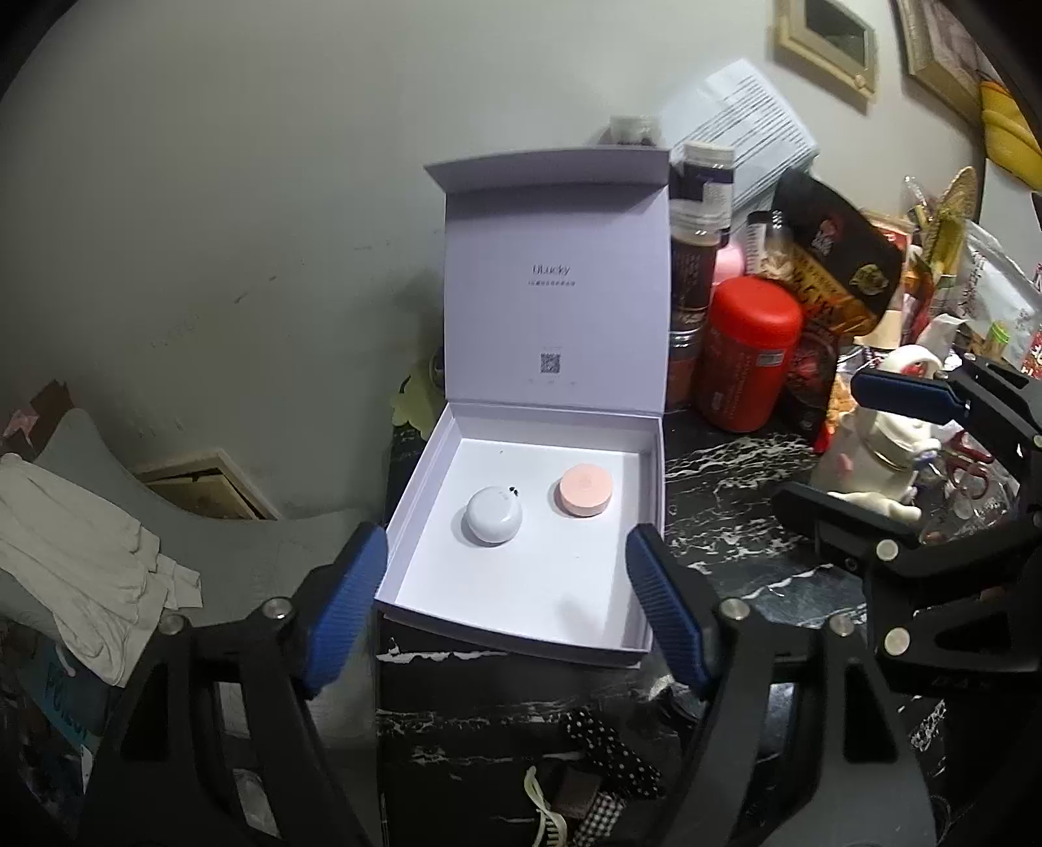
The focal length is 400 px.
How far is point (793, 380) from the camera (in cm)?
37.4
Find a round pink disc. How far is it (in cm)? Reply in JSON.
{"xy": [584, 489], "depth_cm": 36.8}
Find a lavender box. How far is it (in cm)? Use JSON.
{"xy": [555, 239], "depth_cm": 35.7}
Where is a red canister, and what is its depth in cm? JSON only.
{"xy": [750, 336], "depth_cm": 32.6}
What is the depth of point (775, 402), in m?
0.392
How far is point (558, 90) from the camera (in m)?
0.344
